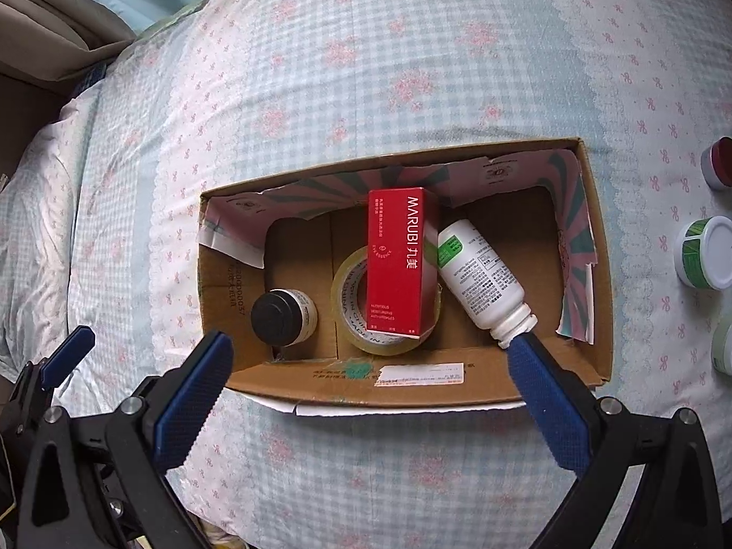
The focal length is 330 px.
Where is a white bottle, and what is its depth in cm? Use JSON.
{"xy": [478, 279], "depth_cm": 23.8}
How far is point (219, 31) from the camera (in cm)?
43.9
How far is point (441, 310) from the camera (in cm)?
28.4
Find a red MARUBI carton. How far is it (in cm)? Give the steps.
Position in the image: (402, 261)
Edge pixels: (400, 334), (404, 187)
Apparent span = √((404 − 400)² + (334 − 187)²) = 147 px
Physical span ≈ 10.3 cm
Depth = focal length × physical span ÷ apparent span = 330 × 10.3 ÷ 147 = 23.1 cm
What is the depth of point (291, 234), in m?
0.340
